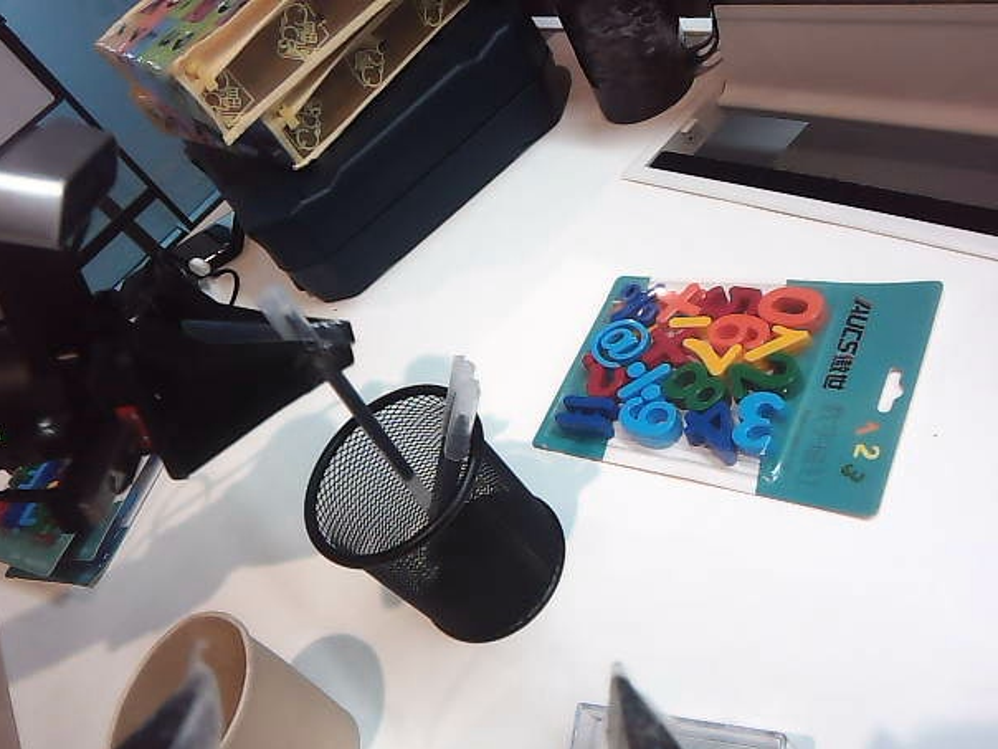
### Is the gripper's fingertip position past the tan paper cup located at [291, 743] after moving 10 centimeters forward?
no

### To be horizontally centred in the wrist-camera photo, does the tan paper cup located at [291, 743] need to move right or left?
right

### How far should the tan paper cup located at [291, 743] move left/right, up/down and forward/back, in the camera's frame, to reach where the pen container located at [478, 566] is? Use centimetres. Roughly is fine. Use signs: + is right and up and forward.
8, 7, 1

